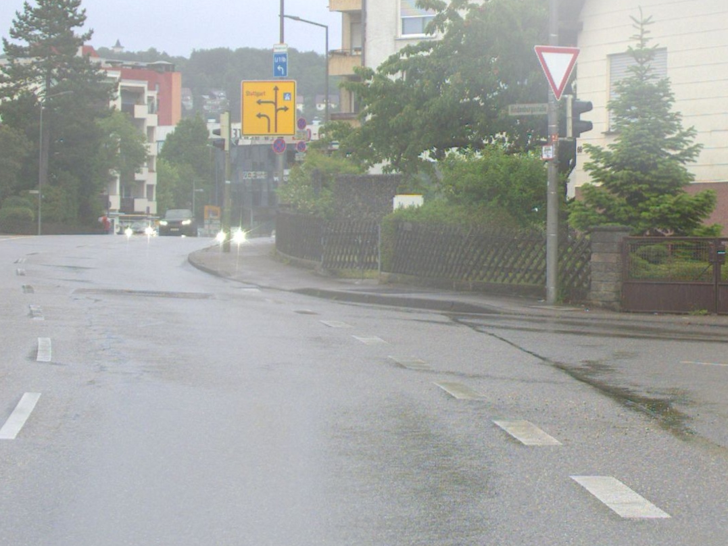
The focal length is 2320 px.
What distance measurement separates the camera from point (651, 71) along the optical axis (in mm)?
37508

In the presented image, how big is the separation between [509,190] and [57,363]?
57.3 ft

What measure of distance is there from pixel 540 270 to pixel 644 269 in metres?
1.99

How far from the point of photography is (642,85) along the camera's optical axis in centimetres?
3236

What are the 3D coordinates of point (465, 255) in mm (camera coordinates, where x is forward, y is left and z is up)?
(34203, -1496, 254)

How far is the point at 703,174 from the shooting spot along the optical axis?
32.1m

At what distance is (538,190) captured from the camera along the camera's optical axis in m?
36.2

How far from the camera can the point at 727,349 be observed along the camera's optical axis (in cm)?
2321

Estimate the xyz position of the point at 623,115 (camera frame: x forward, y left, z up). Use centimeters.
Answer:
(3810, -429, 257)

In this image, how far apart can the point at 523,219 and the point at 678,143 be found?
453cm

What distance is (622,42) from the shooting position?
38.1m

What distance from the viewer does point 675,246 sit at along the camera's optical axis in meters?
31.5

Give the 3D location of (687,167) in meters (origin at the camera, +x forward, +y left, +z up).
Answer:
(31.80, -4.45, 1.45)

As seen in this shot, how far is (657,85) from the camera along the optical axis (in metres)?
32.3

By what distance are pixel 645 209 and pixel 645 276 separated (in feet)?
3.86

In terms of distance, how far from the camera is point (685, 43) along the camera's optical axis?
120 feet

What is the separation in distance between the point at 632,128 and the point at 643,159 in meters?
0.55
